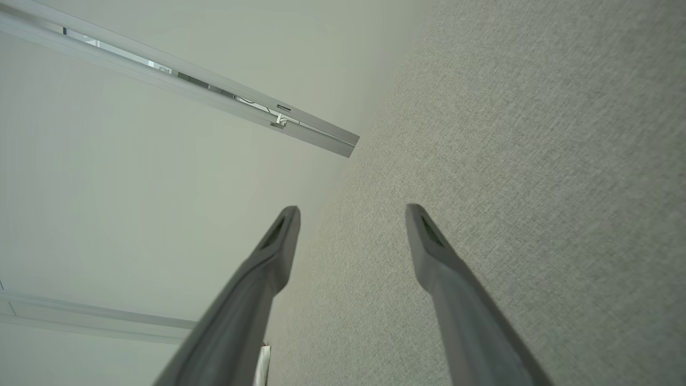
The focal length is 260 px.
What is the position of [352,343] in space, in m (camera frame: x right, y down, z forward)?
(0.010, 0.151, 0.261)

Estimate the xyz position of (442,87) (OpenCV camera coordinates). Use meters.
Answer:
(0.096, -0.101, 0.253)

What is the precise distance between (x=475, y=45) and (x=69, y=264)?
1.31 meters

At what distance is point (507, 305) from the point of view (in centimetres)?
14.3

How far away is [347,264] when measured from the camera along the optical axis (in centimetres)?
31.8

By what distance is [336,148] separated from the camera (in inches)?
30.35

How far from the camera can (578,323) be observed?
0.377ft

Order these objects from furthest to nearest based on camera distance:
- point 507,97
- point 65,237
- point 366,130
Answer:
point 65,237, point 366,130, point 507,97

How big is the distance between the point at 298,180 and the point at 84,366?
1138mm

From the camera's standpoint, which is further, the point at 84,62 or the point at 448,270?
the point at 84,62

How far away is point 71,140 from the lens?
66.1 cm

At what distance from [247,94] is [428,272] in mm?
693

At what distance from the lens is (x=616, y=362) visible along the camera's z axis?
0.10 m

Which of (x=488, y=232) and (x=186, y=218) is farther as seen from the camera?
(x=186, y=218)

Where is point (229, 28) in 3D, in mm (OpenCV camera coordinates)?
(-253, -365, 579)

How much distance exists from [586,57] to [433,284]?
0.16m

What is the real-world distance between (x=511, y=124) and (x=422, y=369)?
176mm

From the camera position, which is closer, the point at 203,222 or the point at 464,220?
the point at 464,220

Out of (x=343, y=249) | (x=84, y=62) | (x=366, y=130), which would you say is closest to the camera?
(x=343, y=249)

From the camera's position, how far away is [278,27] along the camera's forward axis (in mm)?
589

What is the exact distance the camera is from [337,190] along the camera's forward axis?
17.50 inches

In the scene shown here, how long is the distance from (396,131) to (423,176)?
94mm

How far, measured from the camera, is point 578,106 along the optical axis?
0.14 meters
